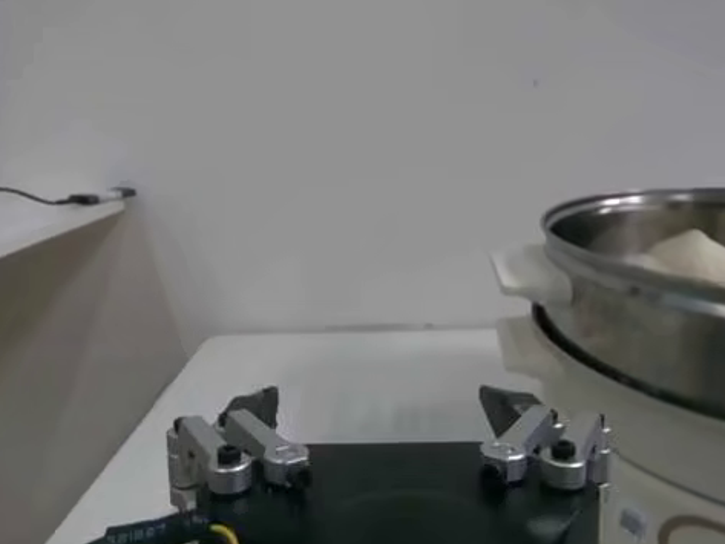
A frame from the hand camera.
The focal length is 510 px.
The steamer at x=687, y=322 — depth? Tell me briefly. The steamer at x=687, y=322 lies at roughly 0.258 m from the camera.
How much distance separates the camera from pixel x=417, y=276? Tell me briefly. Pixel x=417, y=276 lies at roughly 0.697 m from the camera.
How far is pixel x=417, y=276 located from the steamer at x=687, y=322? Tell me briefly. The real-world distance between pixel x=417, y=276 and the steamer at x=687, y=322 is approximately 0.449 m.
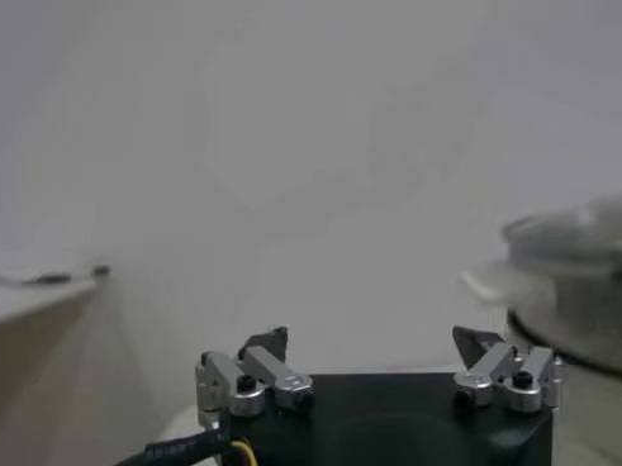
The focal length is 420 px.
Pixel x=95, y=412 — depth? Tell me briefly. Pixel x=95, y=412 lies at roughly 0.642 m from the camera.
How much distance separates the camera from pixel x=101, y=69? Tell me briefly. Pixel x=101, y=69 lies at roughly 0.616 m from the camera.
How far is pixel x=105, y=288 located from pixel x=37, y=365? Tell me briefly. The real-world distance between pixel x=105, y=288 and pixel x=37, y=365 is approximately 0.155 m.
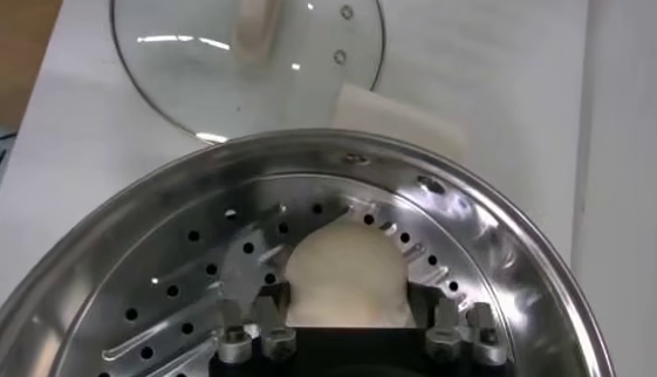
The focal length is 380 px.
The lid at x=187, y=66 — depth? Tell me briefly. The lid at x=187, y=66 lies at roughly 0.389 m from the camera.
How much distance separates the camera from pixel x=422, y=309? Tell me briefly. Pixel x=422, y=309 lies at roughly 0.192 m from the camera.
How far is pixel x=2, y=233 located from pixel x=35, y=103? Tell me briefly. The real-world distance between pixel x=2, y=233 and pixel x=35, y=103 is approximately 0.123 m.
